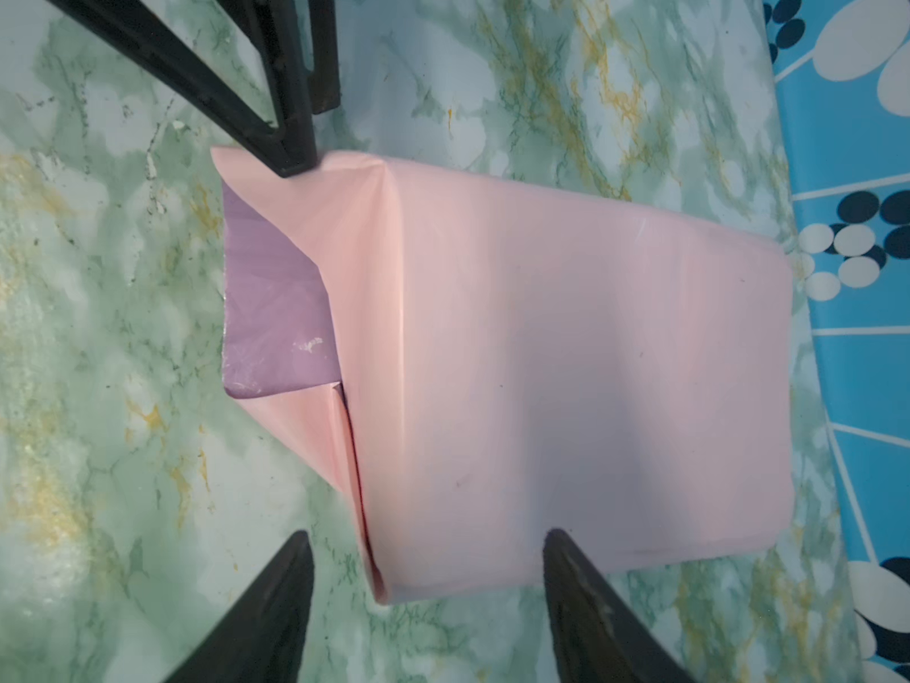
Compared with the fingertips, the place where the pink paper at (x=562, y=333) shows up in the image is higher.
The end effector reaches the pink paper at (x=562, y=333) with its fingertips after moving 0.052 metres right, 0.022 metres up and 0.066 metres forward.
